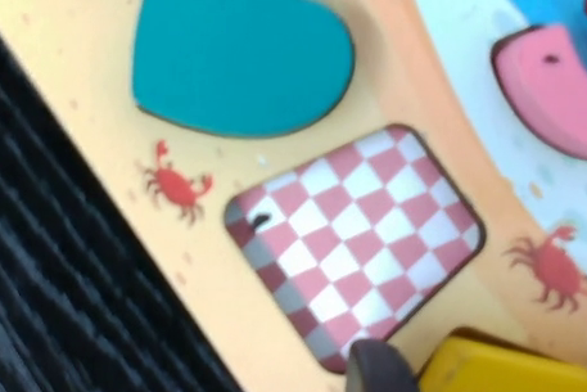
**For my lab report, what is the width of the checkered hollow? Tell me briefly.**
Best guess: 3.5 centimetres.

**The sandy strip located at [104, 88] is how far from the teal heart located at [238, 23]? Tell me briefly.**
About 2.5 centimetres.

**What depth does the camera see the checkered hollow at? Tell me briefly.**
I'd estimate 13.1 centimetres.

